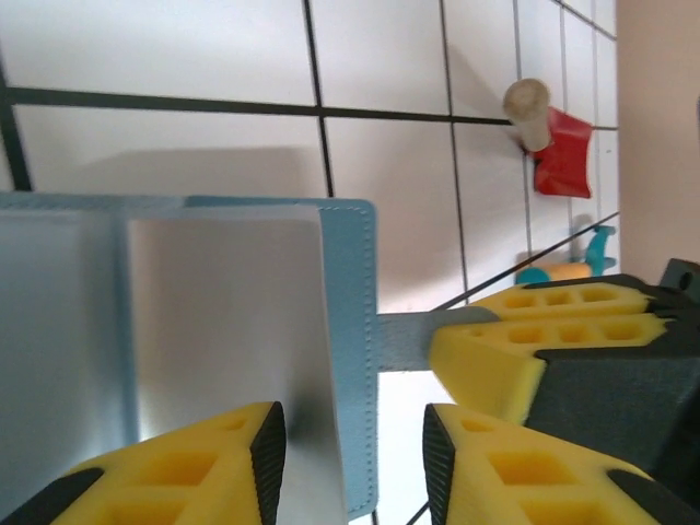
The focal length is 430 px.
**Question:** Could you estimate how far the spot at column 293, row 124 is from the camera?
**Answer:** ~157 mm

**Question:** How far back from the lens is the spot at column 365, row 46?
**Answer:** ~184 mm

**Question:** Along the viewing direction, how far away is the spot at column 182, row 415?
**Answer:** ~111 mm

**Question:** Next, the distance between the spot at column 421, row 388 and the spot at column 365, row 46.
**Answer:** ~165 mm

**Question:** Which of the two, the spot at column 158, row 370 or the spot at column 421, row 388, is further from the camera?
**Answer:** the spot at column 421, row 388

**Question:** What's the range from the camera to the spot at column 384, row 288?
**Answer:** ~198 mm

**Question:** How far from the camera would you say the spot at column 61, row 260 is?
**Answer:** ~96 mm

